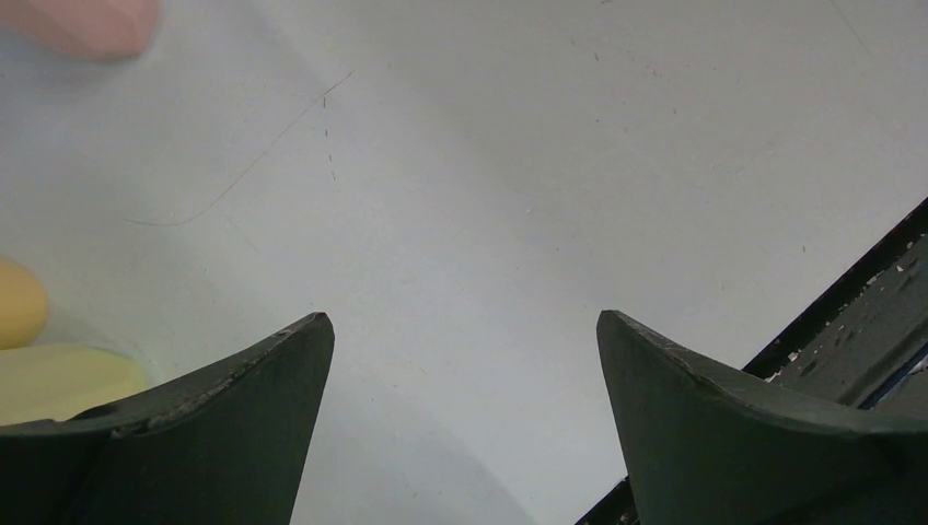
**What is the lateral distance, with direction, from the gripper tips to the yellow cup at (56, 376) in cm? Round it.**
Left: 19 cm

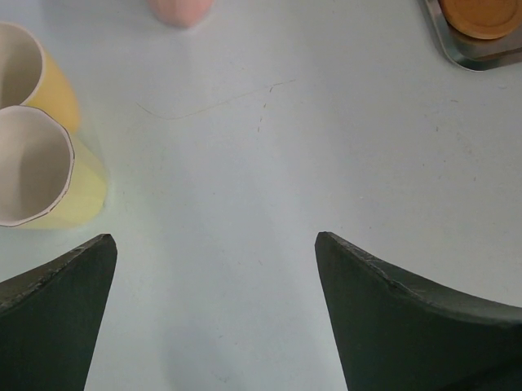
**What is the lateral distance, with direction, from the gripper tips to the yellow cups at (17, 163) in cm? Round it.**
Left: 14 cm

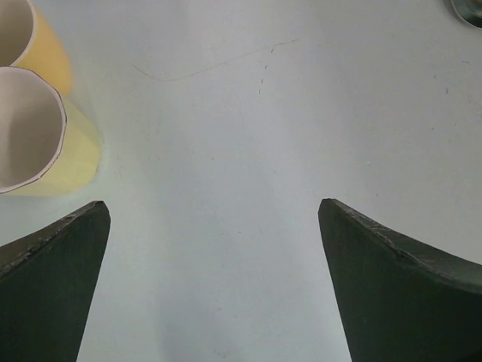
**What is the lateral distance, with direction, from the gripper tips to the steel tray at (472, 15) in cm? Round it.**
Right: 26 cm

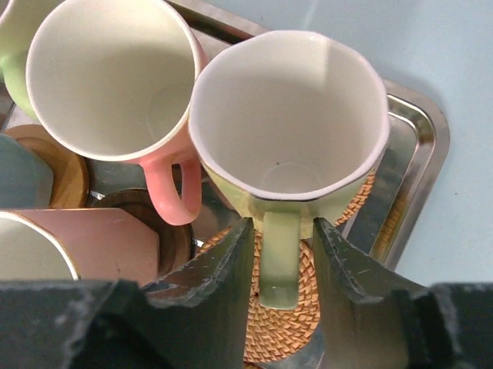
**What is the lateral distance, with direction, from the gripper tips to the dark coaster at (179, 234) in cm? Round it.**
Left: 8 cm

